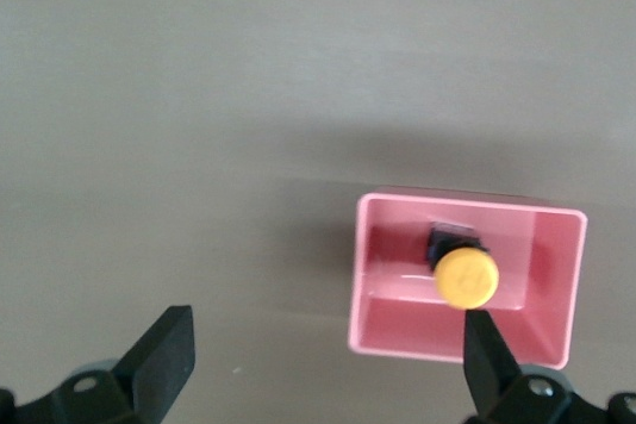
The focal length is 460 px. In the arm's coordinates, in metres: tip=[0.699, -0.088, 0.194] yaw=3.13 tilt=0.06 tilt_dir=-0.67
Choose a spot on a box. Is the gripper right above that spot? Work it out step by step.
Box: pixel (385, 336)
Where the gripper would land: (354, 231)
Gap right in the picture ≈ 0.019 m
Gap up in the picture ≈ -0.083 m
Picture right, in the arm's axes = (cos(yaw), sin(yaw)) = (cos(3.13), sin(3.13)) = (-1.000, 0.012)
Picture up, in the arm's axes = (-sin(yaw), cos(yaw)) = (-0.012, -1.000)
Move = gap right × picture right + gap up × picture up = 0.019 × (-1.000, 0.012) + (-0.083) × (-0.012, -1.000) = (-0.018, 0.083) m
Target = tip + move = (0.699, -0.088) + (-0.018, 0.083) = (0.681, -0.005) m
Distance to move = √((-0.018)² + 0.083²) = 0.085 m
Lined up (within 0.02 m)? 0.085 ≥ 0.02, so no
